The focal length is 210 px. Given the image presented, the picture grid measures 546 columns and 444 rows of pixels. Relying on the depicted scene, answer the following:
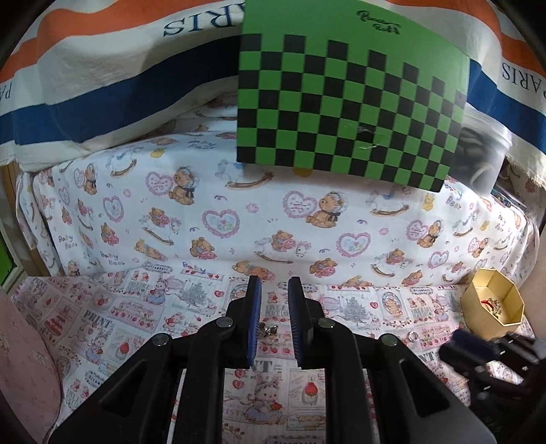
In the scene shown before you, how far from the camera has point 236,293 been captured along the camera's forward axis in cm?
21.6

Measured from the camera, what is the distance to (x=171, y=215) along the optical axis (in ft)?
0.64

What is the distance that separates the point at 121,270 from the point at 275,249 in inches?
8.45

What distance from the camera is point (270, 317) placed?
19.1 centimetres

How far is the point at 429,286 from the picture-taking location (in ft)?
0.78

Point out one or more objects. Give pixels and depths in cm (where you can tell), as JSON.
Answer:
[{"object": "teddy-bear sheet", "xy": [273, 212], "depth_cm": 18.4}, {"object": "small plain ring", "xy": [414, 335]}]

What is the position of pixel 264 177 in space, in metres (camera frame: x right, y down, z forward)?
(-0.005, -0.041, 0.168)

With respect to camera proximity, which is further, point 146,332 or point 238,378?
point 146,332

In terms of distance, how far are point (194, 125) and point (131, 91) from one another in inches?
4.34

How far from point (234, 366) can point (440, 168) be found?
0.19m

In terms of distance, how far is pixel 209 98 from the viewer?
222 millimetres

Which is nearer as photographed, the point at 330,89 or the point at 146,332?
the point at 330,89

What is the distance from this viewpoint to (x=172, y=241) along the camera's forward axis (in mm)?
212

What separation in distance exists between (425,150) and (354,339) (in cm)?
14.2

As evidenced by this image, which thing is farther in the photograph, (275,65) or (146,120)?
(146,120)

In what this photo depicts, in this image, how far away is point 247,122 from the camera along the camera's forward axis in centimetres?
12.3

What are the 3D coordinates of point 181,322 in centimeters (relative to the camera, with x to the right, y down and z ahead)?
(-8.7, 9.2, 17.4)

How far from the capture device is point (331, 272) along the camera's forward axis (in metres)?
0.22
